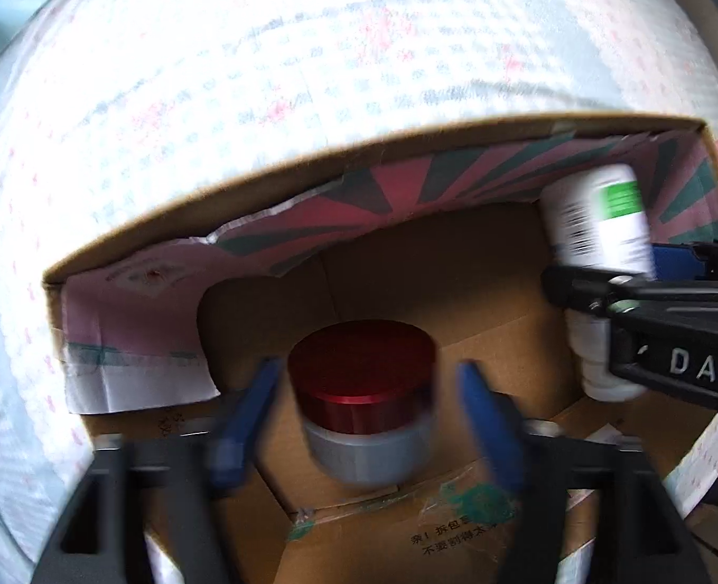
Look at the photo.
- Please tell me the depth of the red-lidded silver jar at (369,406) as seen from the camera. [centimeters]
- 8.6 centimeters
- Check whether the distance from the camera to the spot at (478,263) exceeds 7 centimeters.
- yes
- Estimate the distance that separates the open cardboard box at (318,163) and the red-lidded silver jar at (369,406). [centimeters]
- 6.5 centimeters
- distance camera the open cardboard box at (318,163)
[centimeters]
- 7.4 centimeters
- How far is the bottle at (601,221) from where the picture was taken, in centimeters?
- 10.1 centimeters
- Tell me which of the spot at (425,207) and the spot at (252,74) is more distant from the lens.
- the spot at (252,74)
- Based on this photo, what's the distance between the spot at (394,162) and the bottle at (601,221), in centimeters?
- 9.0 centimeters
